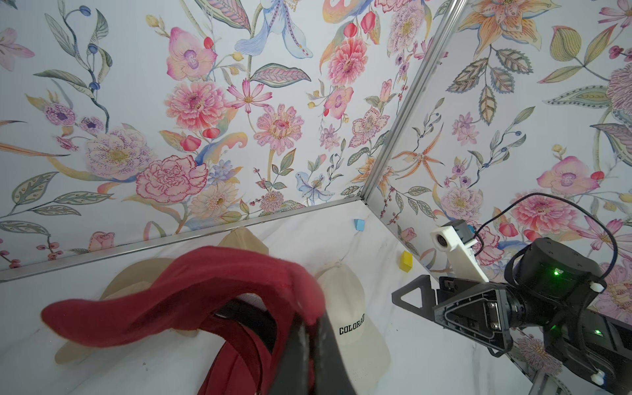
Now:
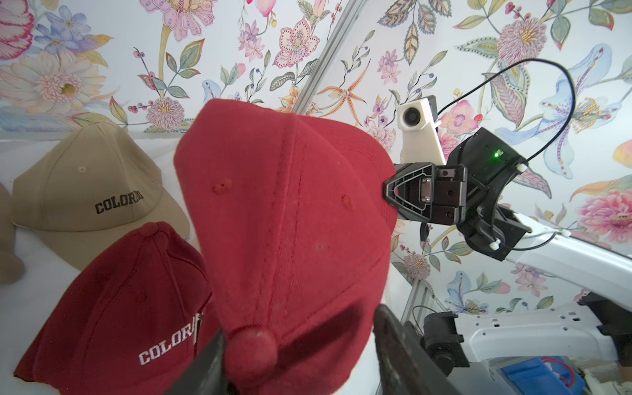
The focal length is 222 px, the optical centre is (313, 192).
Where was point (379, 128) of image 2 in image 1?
[462, 189]
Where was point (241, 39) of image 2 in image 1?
[321, 139]
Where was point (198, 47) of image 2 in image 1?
[292, 154]
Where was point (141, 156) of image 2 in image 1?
[256, 244]
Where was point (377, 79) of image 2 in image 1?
[452, 141]
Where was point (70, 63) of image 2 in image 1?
[222, 187]
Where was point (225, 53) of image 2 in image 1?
[311, 152]
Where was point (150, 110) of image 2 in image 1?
[262, 201]
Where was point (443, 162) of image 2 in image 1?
[498, 279]
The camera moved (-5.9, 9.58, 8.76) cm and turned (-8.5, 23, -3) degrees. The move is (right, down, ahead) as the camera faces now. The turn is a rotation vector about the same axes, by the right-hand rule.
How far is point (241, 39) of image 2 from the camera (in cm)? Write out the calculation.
Match in image 1: (321, 139)
Lens distortion: small, but non-square pixels can throw off triangulation
Depth ≈ 57.8 cm
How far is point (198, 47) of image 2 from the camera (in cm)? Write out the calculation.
Match in image 1: (292, 154)
Lens distortion: small, but non-square pixels can throw off triangulation
Depth ≈ 52.5 cm
